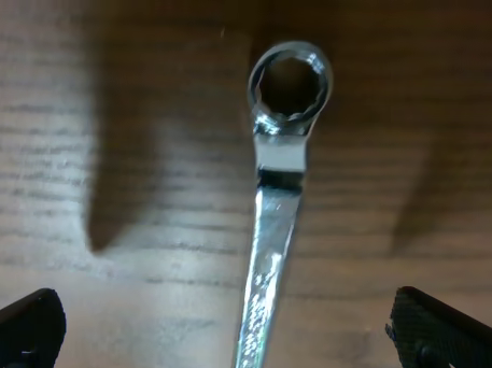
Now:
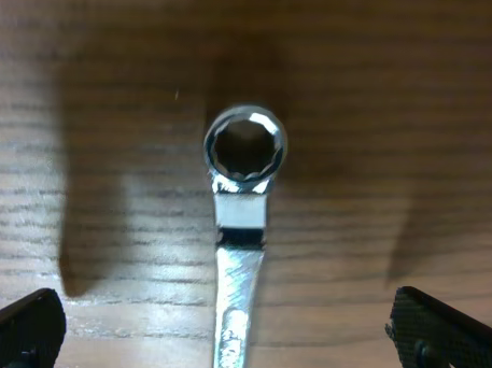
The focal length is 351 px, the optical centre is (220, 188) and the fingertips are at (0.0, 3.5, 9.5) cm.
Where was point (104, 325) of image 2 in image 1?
[138, 270]
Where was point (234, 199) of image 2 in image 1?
[275, 141]
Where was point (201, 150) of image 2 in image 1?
[245, 89]
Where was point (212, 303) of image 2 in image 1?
[243, 250]
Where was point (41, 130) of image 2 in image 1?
[86, 69]
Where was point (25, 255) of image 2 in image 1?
[64, 197]
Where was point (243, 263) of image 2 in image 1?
[281, 205]
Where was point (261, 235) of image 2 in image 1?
[300, 178]
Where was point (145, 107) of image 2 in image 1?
[190, 45]
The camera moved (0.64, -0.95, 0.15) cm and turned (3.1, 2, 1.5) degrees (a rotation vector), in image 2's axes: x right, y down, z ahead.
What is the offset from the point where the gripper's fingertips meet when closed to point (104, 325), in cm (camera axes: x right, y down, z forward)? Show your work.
Match in image 1: (138, 270)
Lens distortion: small
Corrected for the turn = (138, 270) rotated by (-3.1, -2, -1.5) degrees = (126, 293)
Shift in y = 293 - 325 = -32 px
Pixels from centre = 293 - 188 = 105 px
Depth = (focal length * move down - pixels from centre * move ahead) / shift = (351 * (-0.95) - 105 * 0.15) / (-32) = (-333.45 - 15.75) / (-32) = -349.2 / (-32) = 10.9 cm
Right of the camera = (x - centre x) * depth / focal length = (104 - 220) * 10.9 / 351 = -3.6 cm
Down from the camera = (y - centre y) * depth / focal length = (325 - 188) * 10.9 / 351 = 4.3 cm
Offset = (right, down, depth) - fingertips = (-3.6, 4.3, 10.9) - (0.0, 3.5, 9.5) = (-3.6, 0.8, 1.4) cm
Would closing now pinch that exact spot? maybe
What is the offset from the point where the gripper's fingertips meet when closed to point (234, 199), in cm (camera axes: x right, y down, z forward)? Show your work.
Match in image 1: (275, 141)
Lens distortion: small
Corrected for the turn = (275, 141) rotated by (-3.1, -2, -1.5) degrees = (261, 159)
Shift in y = 159 - 199 = -40 px
Pixels from centre = 159 - 188 = -29 px
Depth = (focal length * move down - pixels from centre * move ahead) / shift = (351 * (-0.95) - (-29) * 0.15) / (-40) = (-333.45 - (-4.35)) / (-40) = -329.1 / (-40) = 8.2 cm
Right of the camera = (x - centre x) * depth / focal length = (234 - 220) * 8.2 / 351 = 0.3 cm
Down from the camera = (y - centre y) * depth / focal length = (199 - 188) * 8.2 / 351 = 0.3 cm
Offset = (right, down, depth) - fingertips = (0.3, 0.3, 8.2) - (0.0, 3.5, 9.5) = (0.3, -3.2, -1.3) cm
Would closing now pinch that exact spot? no
